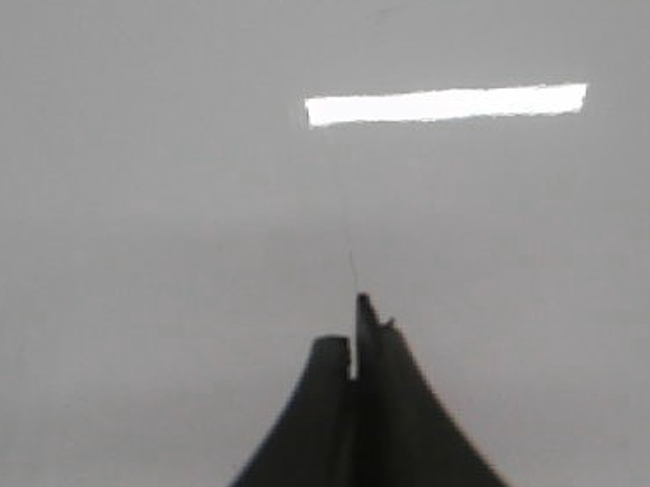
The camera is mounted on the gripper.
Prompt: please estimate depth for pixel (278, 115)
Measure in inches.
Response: 12.5 inches.

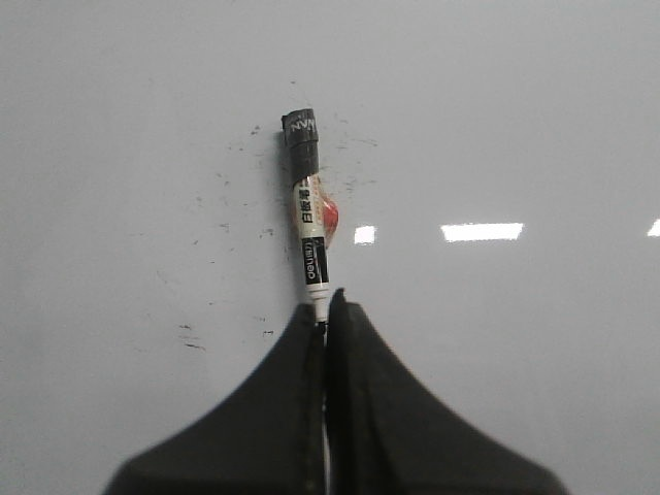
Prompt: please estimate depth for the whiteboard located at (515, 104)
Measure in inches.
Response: 13.3 inches.

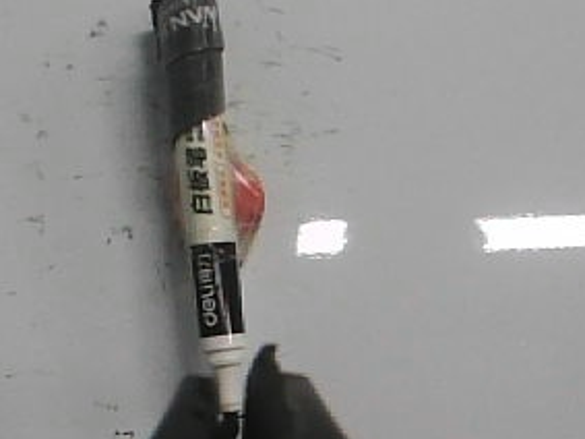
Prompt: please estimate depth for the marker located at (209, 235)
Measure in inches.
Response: 11.9 inches.

